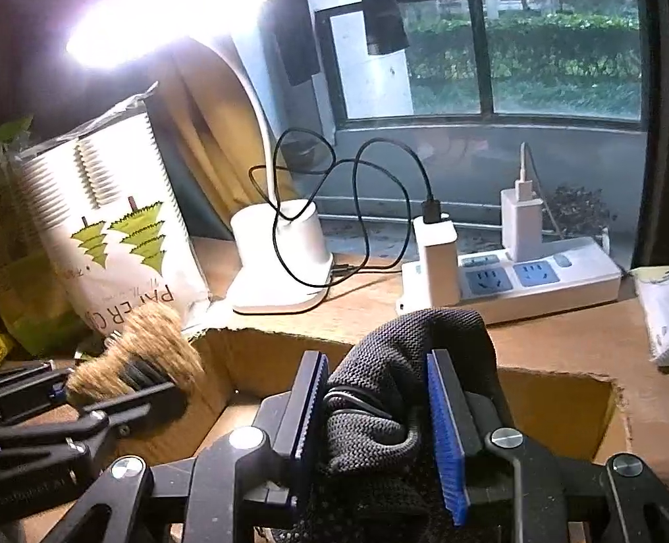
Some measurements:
Operator: How much distance separates the camera from the spot at [174, 224]? Tell me briefly.
Robot: That's 34.8 cm.
Operator: Looking at this photo, what's the depth of the box located at [552, 404]? Tell me briefly.
Robot: Depth: 17.8 cm.
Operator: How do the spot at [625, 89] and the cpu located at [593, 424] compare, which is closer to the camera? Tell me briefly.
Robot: I can't see the cpu here.
Operator: Range to the dark dotted knit glove? Tell me briefly.
Robot: Approximately 9.5 cm.
